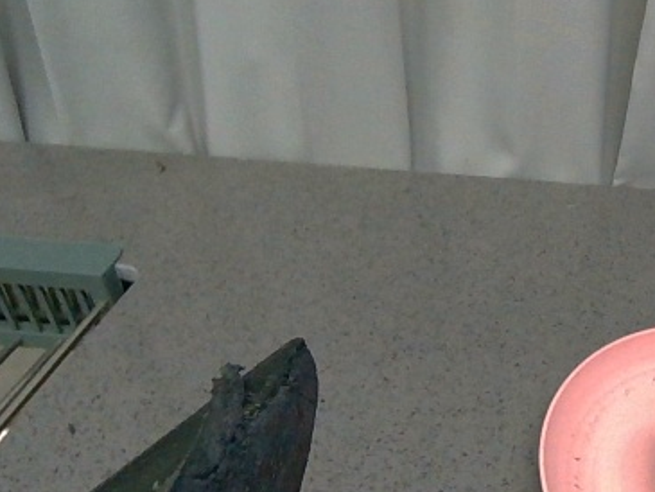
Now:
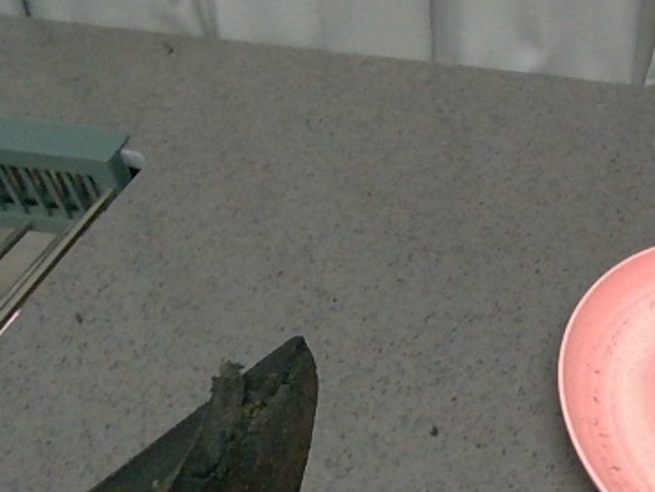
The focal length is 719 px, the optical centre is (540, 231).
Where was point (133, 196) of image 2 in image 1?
[126, 308]
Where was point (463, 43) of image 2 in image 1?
[441, 153]
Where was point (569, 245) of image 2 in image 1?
[546, 338]
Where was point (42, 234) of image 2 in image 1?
[31, 349]
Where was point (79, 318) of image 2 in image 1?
[72, 429]
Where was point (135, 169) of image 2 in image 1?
[128, 282]
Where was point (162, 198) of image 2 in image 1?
[154, 309]
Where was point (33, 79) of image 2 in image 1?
[30, 200]
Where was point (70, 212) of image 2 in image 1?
[61, 327]
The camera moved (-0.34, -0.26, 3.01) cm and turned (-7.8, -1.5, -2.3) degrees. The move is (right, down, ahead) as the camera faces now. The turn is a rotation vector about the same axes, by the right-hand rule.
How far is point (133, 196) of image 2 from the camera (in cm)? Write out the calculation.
In image 1: (126, 308)
Lens distortion: small
With the camera's turn undone = (126, 308) rotated by (7.8, 1.5, 2.3) degrees = (151, 193)
Parallax in x = 151 - 133 = 18 px
Pixels from centre = 151 - 540 = -389 px
Depth = (focal length · move right - pixels from centre · move ahead) / parallax = (719 · (-0.34) - (-389) · 3.01) / 18 = (-244.46 - (-1170.89)) / 18 = 926.43 / 18 = 51.5 cm
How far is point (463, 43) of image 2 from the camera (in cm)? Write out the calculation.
In image 1: (441, 153)
Lens distortion: small
With the camera's turn undone = (441, 153) rotated by (7.8, 1.5, 2.3) degrees = (463, 49)
Parallax in y = 49 - 43 = 6 px, too small to triangulate
Estimated depth ≈ 67.0 cm
